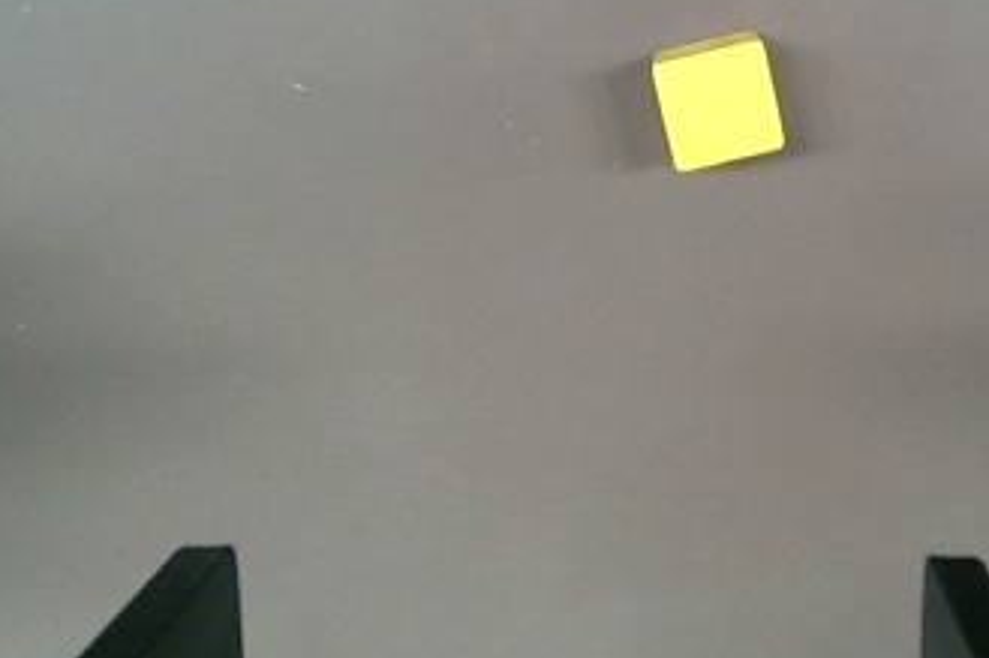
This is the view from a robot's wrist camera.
Compared with the fingertips, the block sits off to the side by 32 mm to the right.
The forward offset of the block from the gripper's fingertips along the gripper's pointing direction is 349 mm.
